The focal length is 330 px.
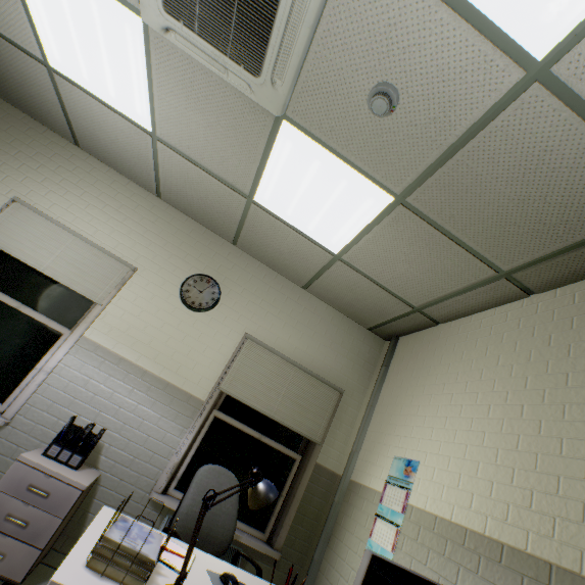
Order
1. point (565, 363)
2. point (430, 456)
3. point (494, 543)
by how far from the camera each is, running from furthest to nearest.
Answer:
point (430, 456)
point (565, 363)
point (494, 543)

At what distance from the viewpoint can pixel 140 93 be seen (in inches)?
104

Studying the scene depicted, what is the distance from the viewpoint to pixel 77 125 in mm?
3405

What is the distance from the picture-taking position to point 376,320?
3.90 meters

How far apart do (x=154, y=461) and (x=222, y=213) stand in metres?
2.53

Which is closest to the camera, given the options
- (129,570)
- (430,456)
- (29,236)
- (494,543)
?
(129,570)

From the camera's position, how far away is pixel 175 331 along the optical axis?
348 cm

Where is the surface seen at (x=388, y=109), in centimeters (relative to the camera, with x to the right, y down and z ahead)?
(52, -99, 178)

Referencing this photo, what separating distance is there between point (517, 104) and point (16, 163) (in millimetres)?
4433

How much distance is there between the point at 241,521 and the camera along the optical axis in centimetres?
322

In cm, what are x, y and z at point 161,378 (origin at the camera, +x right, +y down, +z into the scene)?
(-131, 86, 330)

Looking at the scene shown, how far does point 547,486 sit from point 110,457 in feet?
10.8

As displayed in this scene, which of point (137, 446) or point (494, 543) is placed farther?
point (137, 446)

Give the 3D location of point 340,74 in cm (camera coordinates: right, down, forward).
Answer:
(27, -121, 183)

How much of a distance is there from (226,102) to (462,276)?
7.35 ft

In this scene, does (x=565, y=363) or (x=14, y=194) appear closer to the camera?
(x=565, y=363)

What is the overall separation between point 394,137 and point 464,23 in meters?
0.61

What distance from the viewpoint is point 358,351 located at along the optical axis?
4.09 meters

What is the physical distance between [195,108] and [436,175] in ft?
5.97

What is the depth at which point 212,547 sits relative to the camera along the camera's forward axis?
2341 mm

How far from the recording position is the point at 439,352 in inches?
123

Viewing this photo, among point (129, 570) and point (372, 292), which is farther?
point (372, 292)

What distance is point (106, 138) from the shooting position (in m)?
3.36
